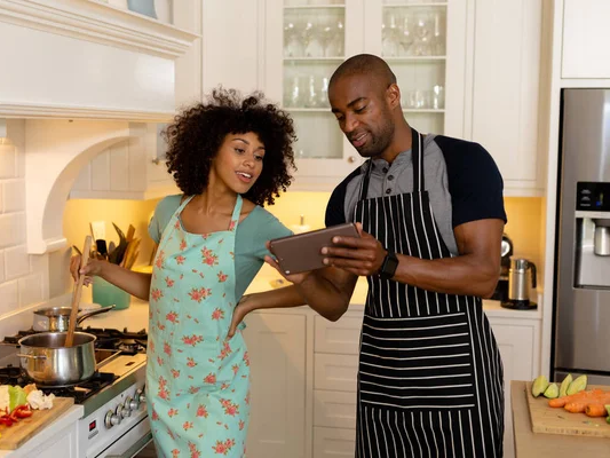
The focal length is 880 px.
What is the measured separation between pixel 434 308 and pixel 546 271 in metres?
1.36

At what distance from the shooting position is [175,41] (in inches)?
107

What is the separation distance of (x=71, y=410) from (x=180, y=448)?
34 centimetres

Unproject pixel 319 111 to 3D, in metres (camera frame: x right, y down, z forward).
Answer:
(0.06, -0.50, 3.72)

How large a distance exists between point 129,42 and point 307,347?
1.61m

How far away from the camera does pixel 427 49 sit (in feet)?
11.8

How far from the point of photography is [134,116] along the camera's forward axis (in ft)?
8.20

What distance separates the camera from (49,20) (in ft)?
6.60

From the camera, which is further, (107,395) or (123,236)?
(123,236)

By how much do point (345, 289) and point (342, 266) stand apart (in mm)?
435

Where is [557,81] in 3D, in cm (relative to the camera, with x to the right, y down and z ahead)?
(95, -55, 329)

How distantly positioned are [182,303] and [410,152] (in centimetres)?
69

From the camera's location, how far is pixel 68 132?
2.72 meters

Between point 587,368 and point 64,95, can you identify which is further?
point 587,368

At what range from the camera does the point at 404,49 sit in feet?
11.9

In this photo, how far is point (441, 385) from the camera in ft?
6.87

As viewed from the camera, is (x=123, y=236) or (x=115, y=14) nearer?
(x=115, y=14)

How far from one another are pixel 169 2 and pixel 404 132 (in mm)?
1622

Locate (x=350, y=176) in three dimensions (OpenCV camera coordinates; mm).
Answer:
(123, -140, 2361)

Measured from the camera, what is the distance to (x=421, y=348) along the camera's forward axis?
211cm

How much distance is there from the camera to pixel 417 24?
3.61 metres
